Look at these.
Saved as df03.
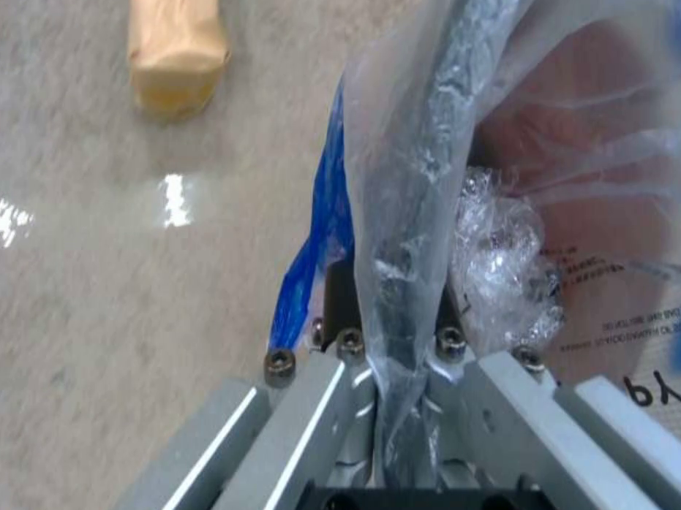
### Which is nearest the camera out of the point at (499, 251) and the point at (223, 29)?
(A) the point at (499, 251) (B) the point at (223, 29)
(A)

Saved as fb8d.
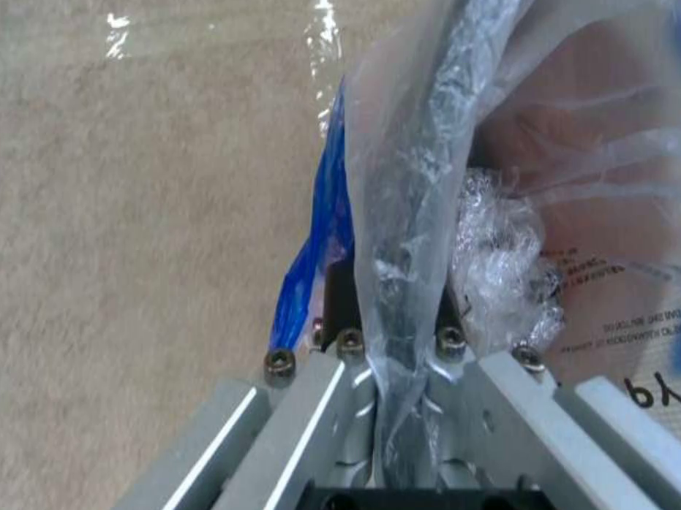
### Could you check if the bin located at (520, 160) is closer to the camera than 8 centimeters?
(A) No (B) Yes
(A)

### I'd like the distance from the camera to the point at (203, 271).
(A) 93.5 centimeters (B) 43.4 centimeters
(B)

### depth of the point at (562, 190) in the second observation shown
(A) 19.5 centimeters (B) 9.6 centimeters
(A)

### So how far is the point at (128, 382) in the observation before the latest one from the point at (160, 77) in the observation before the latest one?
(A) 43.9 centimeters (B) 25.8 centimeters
(B)

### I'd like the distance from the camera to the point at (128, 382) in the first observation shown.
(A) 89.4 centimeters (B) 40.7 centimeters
(B)

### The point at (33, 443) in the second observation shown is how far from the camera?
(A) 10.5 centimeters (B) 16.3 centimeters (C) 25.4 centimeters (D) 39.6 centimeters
(D)

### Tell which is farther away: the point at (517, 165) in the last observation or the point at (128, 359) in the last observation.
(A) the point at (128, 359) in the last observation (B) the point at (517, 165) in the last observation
(A)

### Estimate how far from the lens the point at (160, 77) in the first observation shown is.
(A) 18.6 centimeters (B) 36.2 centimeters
(B)

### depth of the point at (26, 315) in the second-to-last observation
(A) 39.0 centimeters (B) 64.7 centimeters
(A)

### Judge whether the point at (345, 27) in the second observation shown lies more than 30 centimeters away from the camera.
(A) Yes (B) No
(A)

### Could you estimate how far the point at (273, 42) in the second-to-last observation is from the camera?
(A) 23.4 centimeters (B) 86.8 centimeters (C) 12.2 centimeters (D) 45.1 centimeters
(D)

